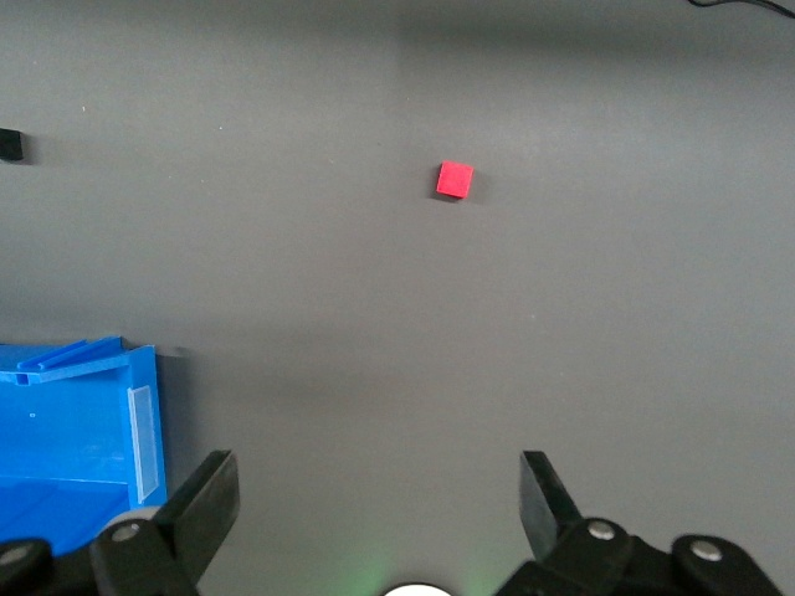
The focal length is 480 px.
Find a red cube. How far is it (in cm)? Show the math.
Position in the image: (455, 180)
Edges: (449, 198), (458, 163)
Apparent size = √((458 − 449)² + (198 − 163)²) = 36 px
Physical size ≈ 4.0 cm
Depth = focal length × physical size / apparent size = 480 × 4.0 / 36 = 53.3 cm
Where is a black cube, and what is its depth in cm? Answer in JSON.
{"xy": [10, 144], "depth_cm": 60.2}
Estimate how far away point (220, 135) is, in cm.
59.4
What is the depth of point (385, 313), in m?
0.62
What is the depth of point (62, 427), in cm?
69.3
